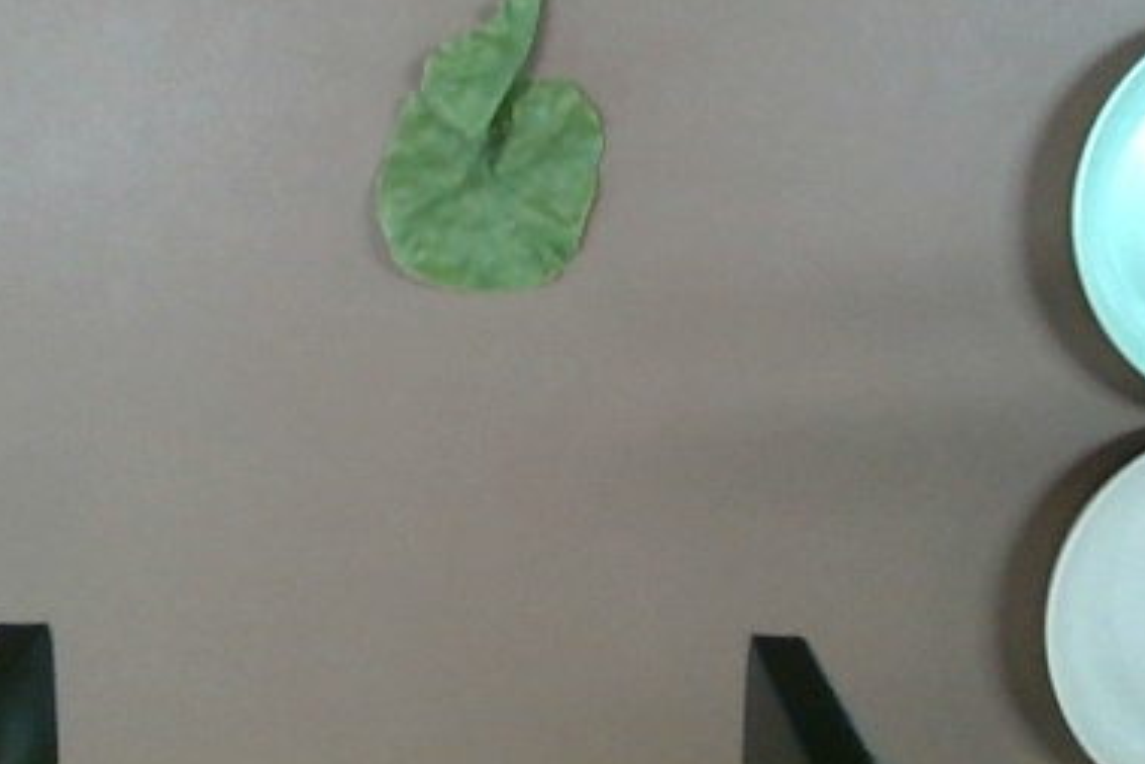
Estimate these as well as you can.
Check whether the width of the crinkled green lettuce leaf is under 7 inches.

Yes.

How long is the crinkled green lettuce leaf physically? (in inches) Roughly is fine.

Maybe 6 inches.

